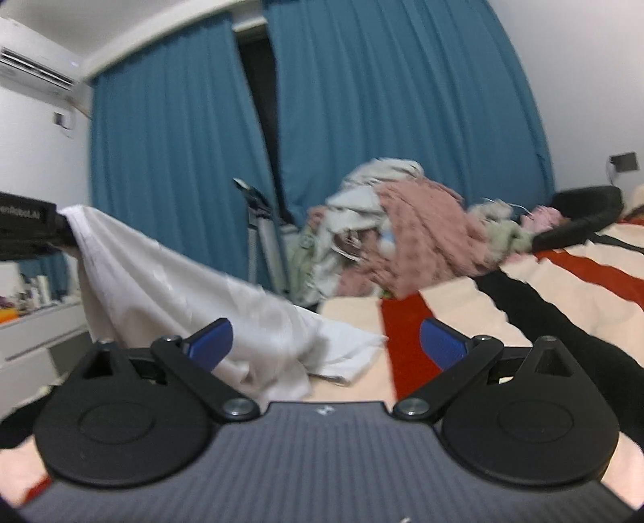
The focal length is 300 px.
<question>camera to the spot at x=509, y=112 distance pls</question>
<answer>Around 150.2 centimetres.</answer>
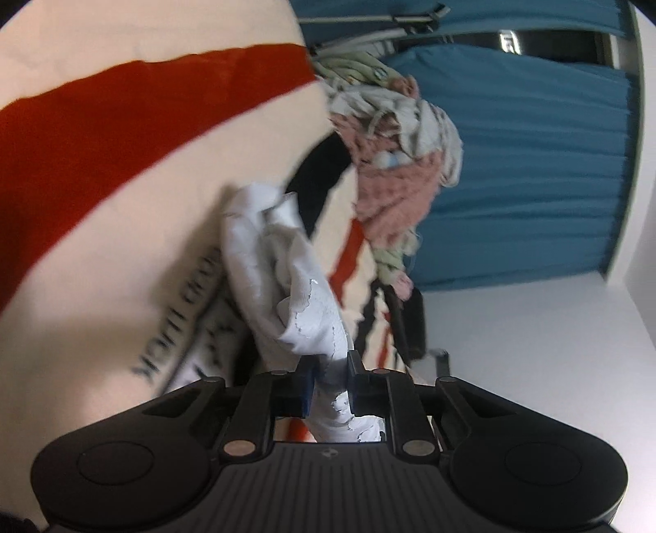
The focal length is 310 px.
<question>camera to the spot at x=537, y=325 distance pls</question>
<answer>Around 179.4 centimetres.</answer>
